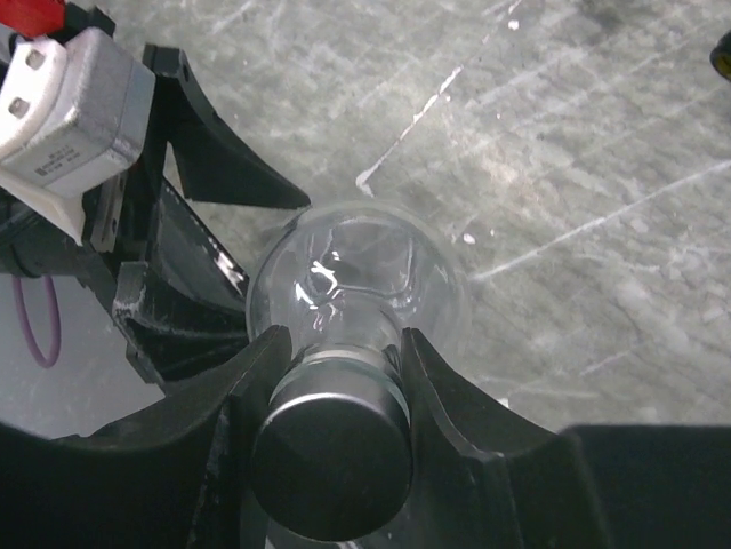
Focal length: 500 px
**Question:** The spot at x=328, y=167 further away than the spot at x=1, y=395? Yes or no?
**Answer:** No.

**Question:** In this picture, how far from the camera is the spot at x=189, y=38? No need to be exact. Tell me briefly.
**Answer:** The spot at x=189, y=38 sits 42 cm from the camera.

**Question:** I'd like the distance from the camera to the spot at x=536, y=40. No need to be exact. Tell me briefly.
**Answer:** From the lens, the spot at x=536, y=40 is about 32 cm away.

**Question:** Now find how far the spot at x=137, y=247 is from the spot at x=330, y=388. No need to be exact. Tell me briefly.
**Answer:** Taking depth into account, the spot at x=330, y=388 and the spot at x=137, y=247 are 17 cm apart.

